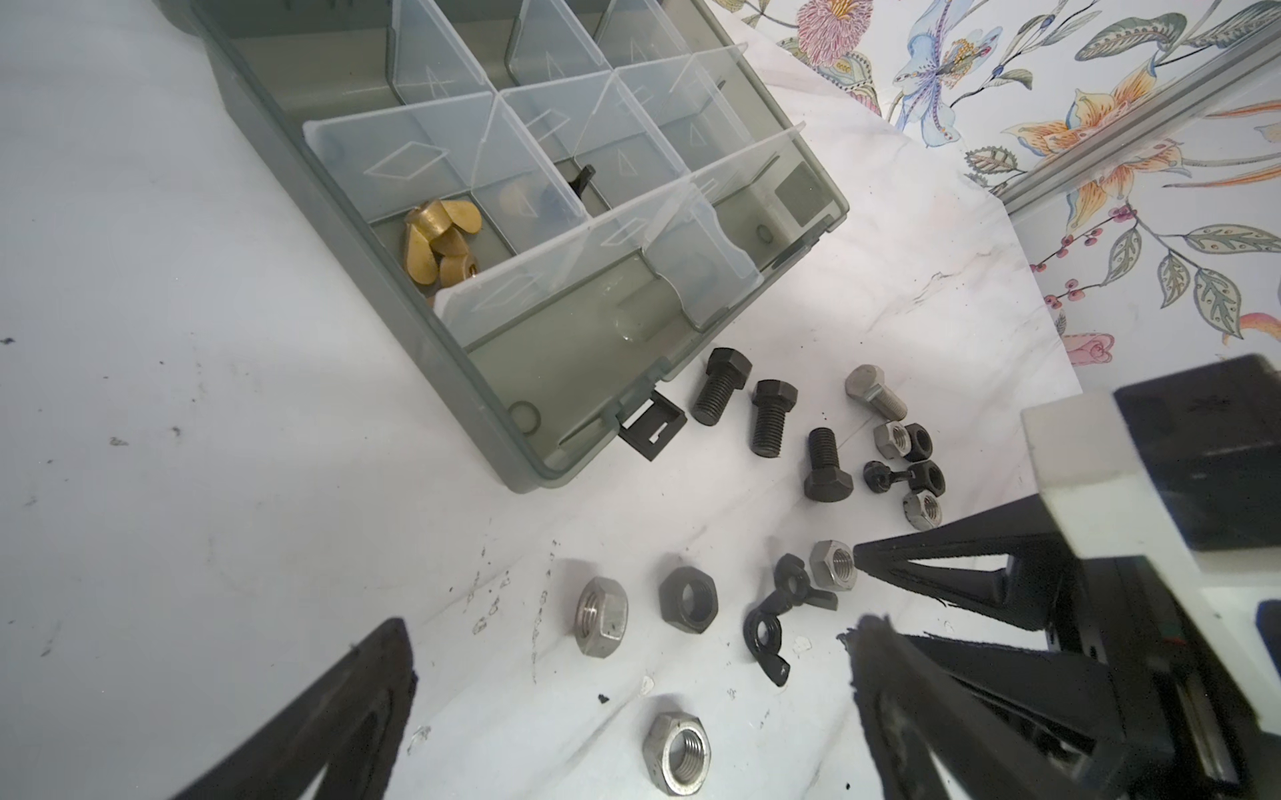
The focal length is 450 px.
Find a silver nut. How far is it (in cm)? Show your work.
Location: (678, 751)
Edge pixels: (643, 754), (710, 754)
Span in pixels = 710 - 643 = 67 px
True span ≈ 2.7 cm
Distance from the camera = focal length * true span / span in pixels = 450 * 2.7 / 67 = 18.1 cm
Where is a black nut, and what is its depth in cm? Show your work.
Location: (691, 615)
Edge pixels: (662, 582), (715, 616)
Span in pixels = sqrt((715 - 662)^2 + (616 - 582)^2) = 63 px
True span ≈ 2.7 cm
Distance from the camera = focal length * true span / span in pixels = 450 * 2.7 / 63 = 19.3 cm
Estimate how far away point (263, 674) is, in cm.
13.6
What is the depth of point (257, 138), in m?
0.169
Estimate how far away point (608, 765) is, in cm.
17.4
